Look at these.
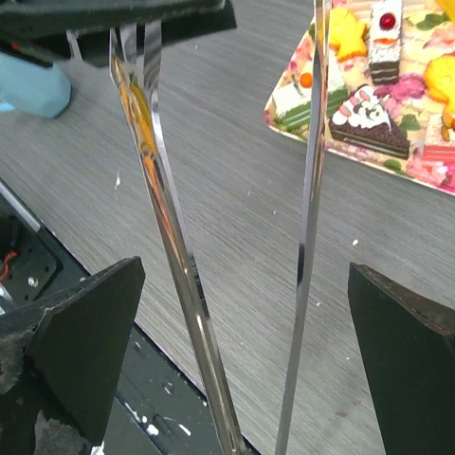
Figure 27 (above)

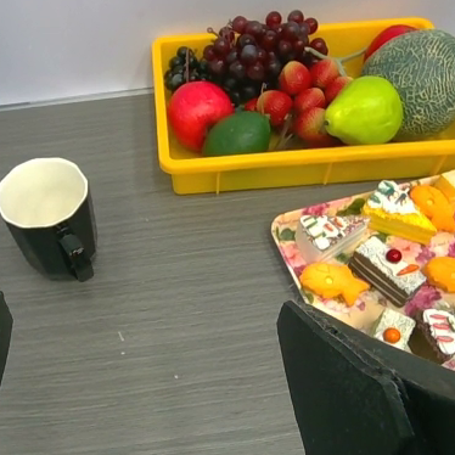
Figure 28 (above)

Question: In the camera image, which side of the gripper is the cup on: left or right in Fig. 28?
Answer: left

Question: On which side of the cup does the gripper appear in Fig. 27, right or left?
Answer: right

